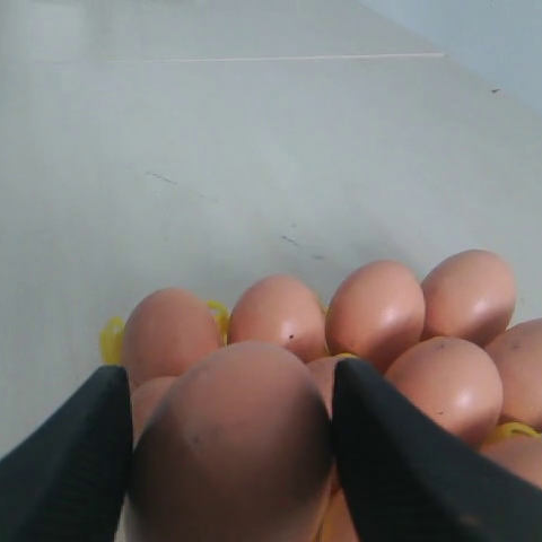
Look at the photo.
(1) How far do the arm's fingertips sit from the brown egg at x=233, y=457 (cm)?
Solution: 2.2 cm
